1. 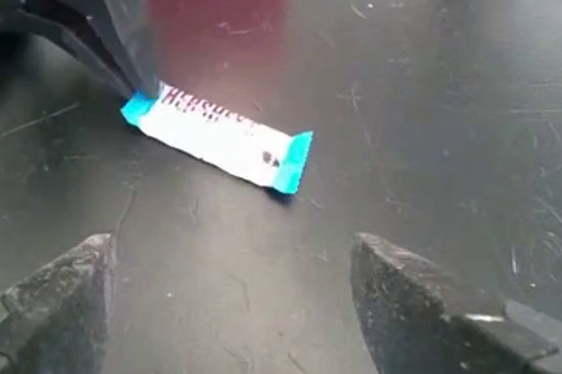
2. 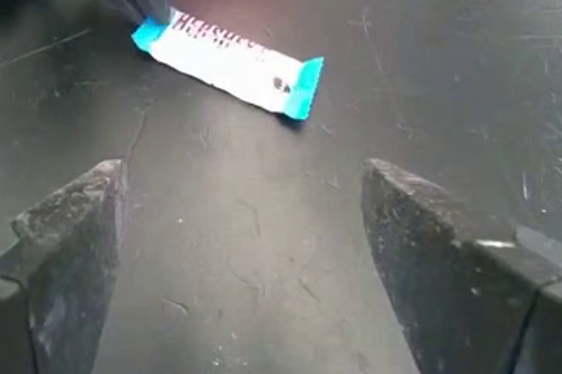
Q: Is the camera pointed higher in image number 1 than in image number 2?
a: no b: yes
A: b: yes
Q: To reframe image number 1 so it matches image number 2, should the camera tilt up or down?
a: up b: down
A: b: down
